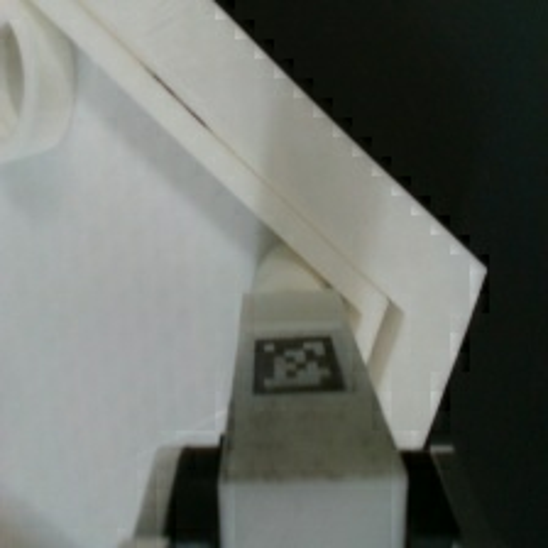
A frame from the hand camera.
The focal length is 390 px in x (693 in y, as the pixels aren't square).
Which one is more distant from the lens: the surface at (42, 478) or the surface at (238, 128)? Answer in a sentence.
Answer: Of the surface at (42, 478) and the surface at (238, 128), the one with the larger depth is the surface at (42, 478).
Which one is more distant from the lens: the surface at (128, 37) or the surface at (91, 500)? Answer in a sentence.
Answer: Of the surface at (128, 37) and the surface at (91, 500), the one with the larger depth is the surface at (91, 500).
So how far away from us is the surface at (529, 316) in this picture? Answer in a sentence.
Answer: Relative to the camera, the surface at (529, 316) sits at a depth of 15.9 cm.
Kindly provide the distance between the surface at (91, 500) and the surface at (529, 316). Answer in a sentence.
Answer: A straight line from the surface at (91, 500) to the surface at (529, 316) would be 19.4 cm long.
